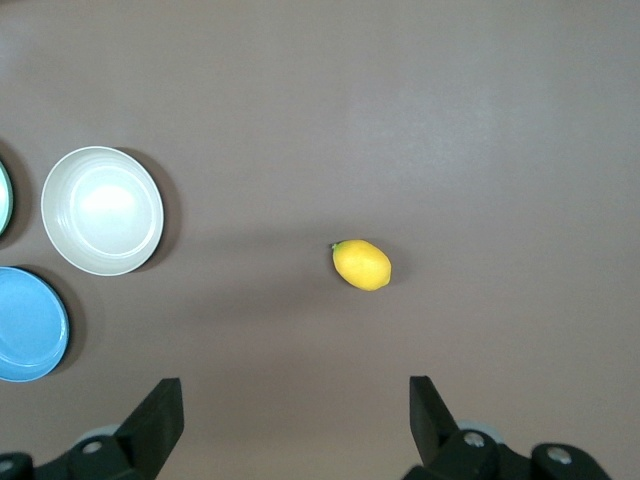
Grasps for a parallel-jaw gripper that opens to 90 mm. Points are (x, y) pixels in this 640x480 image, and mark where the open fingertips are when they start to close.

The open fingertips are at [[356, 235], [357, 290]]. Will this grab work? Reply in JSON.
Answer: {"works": true}

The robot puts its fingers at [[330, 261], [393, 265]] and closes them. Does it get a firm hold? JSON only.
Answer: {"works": true}

